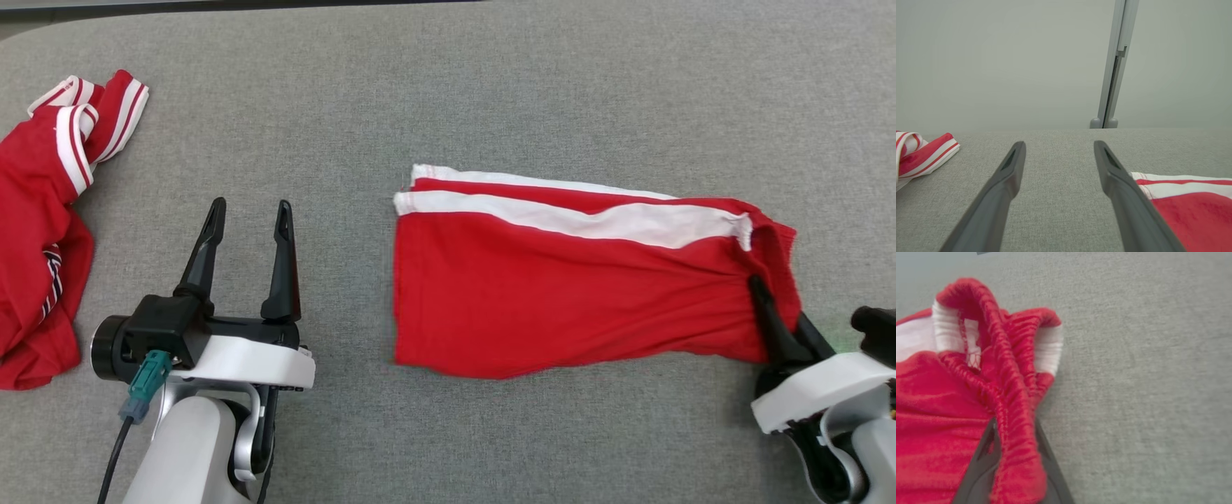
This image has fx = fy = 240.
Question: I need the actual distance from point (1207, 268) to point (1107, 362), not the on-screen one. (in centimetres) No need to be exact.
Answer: 10

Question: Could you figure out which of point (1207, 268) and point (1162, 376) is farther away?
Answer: point (1207, 268)

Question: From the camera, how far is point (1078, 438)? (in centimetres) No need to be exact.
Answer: 9

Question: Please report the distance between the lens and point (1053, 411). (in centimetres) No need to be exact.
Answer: 10

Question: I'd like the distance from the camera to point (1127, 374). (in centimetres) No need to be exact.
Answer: 11

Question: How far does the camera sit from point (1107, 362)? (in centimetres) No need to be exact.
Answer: 12

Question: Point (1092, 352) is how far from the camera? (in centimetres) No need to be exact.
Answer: 12

